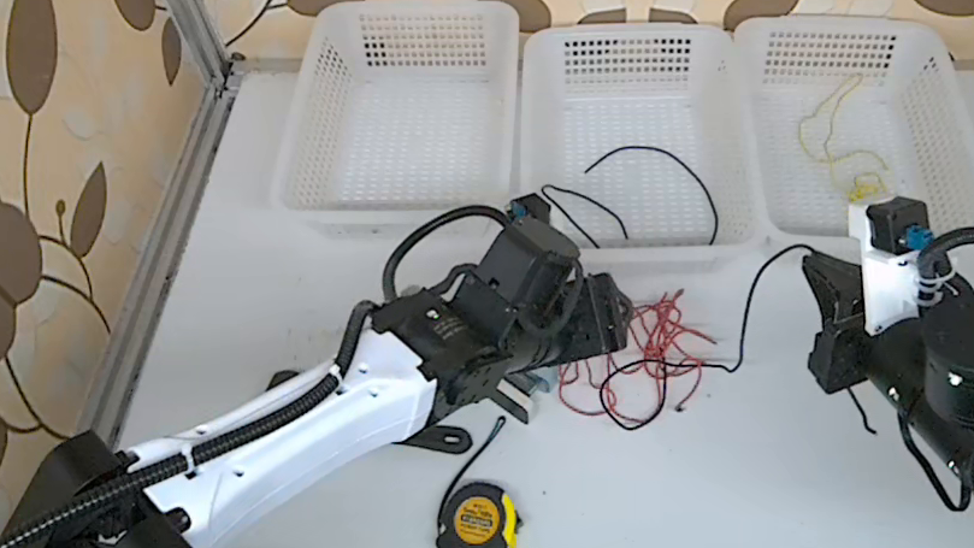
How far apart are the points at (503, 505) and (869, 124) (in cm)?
67.2
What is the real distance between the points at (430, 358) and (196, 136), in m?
0.789
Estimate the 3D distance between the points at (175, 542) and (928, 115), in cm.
94.4
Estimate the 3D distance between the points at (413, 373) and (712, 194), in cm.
58.7
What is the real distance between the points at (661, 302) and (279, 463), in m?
0.533
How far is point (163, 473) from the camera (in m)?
0.449
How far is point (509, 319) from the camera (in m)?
0.629
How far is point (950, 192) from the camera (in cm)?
102.2
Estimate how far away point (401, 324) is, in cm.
59.5
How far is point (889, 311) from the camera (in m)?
0.600
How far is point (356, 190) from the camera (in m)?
1.100
